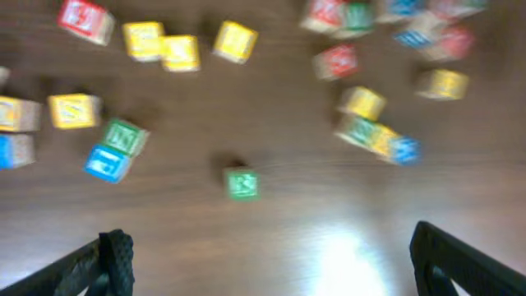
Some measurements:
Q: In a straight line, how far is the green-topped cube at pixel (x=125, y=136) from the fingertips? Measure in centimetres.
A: 22.7 cm
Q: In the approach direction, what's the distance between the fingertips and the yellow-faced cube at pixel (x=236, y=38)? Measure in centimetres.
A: 23.5 cm
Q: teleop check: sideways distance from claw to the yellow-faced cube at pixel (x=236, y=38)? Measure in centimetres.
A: left 2.8 cm
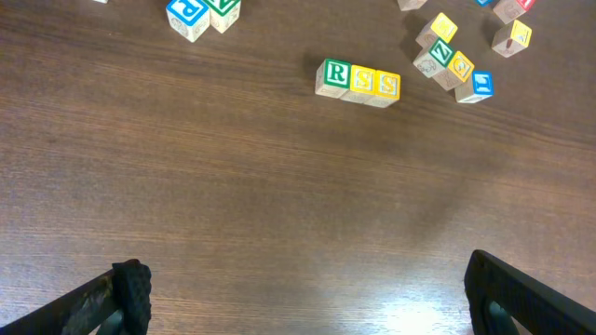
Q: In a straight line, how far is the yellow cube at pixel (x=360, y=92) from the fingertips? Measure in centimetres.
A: 27.3 cm
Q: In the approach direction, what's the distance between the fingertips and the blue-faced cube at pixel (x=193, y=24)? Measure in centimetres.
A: 25.4 cm
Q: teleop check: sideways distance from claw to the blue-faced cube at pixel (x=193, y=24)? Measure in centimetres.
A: left 10.2 cm
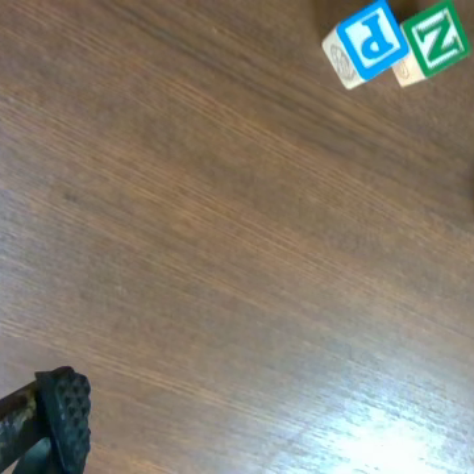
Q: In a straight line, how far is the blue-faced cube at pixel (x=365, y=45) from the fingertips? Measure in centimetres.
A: 17.9 cm
